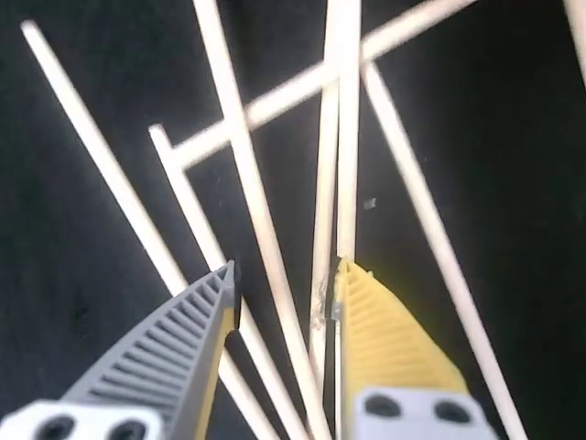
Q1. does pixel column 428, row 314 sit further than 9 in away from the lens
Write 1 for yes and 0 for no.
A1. 0

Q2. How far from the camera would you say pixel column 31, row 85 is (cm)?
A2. Around 13.5 cm.

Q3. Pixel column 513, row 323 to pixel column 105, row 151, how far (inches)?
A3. Looks like 5.9 in.

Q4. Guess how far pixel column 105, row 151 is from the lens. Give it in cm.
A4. About 13.8 cm from the camera.

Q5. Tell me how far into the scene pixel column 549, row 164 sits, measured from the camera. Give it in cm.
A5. Pixel column 549, row 164 sits about 13.8 cm away.

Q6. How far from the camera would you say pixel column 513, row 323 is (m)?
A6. 0.146 m from the camera.

